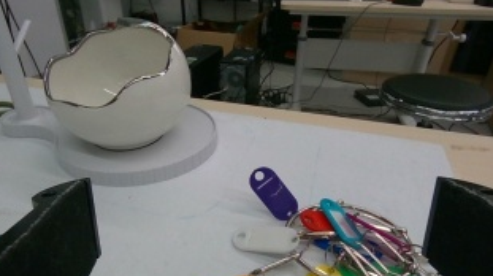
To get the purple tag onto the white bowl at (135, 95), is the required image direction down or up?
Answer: up
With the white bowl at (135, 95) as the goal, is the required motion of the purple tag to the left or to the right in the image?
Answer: left
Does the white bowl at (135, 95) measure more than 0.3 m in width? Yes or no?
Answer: no
